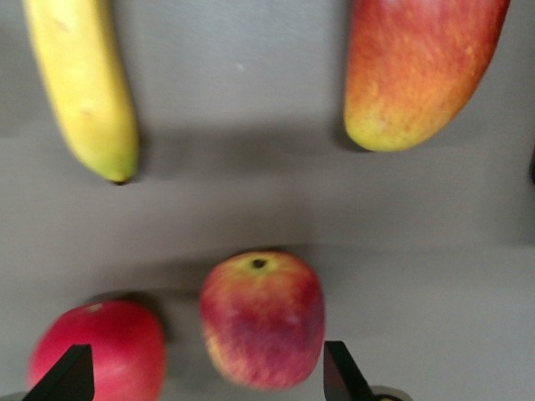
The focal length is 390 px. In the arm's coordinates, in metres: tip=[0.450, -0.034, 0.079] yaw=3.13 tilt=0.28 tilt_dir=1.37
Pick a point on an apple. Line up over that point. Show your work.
Apple: at (263, 318)
Going straight down, the gripper lands at: (219, 292)
Gap right in the image ≈ 0.023 m
Gap up in the image ≈ -0.008 m
Image right, in the arm's axes = (cos(yaw), sin(yaw)) = (cos(3.13), sin(3.13)) = (-1.000, 0.012)
Image up, in the arm's axes = (-sin(yaw), cos(yaw)) = (-0.012, -1.000)
Move = gap right · image right + gap up · image up = 0.023 · (-1.000, 0.012) + (-0.008) · (-0.012, -1.000) = (-0.023, 0.008) m
Target = tip + move = (0.450, -0.034) + (-0.023, 0.008) = (0.427, -0.026) m
Distance to move = √((-0.023)² + 0.008²) = 0.024 m
Already lined up (within 0.02 m)? 0.024 ≥ 0.02, so no
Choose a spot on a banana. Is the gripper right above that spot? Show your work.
Banana: at (75, 58)
Going straight down, the gripper lands at: (219, 292)
Gap right in the image ≈ -0.063 m
Gap up in the image ≈ 0.116 m
Image right, in the arm's axes = (cos(yaw), sin(yaw)) = (cos(3.13), sin(3.13)) = (-1.000, 0.012)
Image up, in the arm's axes = (-sin(yaw), cos(yaw)) = (-0.012, -1.000)
Move = gap right · image right + gap up · image up = -0.063 · (-1.000, 0.012) + 0.116 · (-0.012, -1.000) = (0.062, -0.117) m
Target = tip + move = (0.450, -0.034) + (0.062, -0.117) = (0.512, -0.151) m
Distance to move = √(0.062² + (-0.117)²) = 0.132 m
Lined up (within 0.02 m)? 0.132 ≥ 0.02, so no
